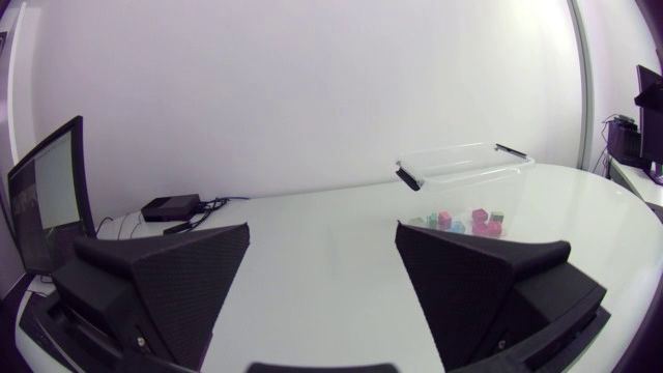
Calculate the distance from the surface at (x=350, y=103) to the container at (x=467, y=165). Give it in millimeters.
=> around 408 millimeters
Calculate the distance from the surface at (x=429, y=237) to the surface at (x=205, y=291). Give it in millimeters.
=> around 81 millimeters
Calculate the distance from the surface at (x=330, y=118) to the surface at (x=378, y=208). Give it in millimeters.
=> around 323 millimeters
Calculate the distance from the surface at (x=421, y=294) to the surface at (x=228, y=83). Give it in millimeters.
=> around 797 millimeters
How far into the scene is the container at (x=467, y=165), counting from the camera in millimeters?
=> around 495 millimeters
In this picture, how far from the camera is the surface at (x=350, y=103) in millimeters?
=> around 731 millimeters
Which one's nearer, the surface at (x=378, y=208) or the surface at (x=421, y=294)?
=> the surface at (x=421, y=294)
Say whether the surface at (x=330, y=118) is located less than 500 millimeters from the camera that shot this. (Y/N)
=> N
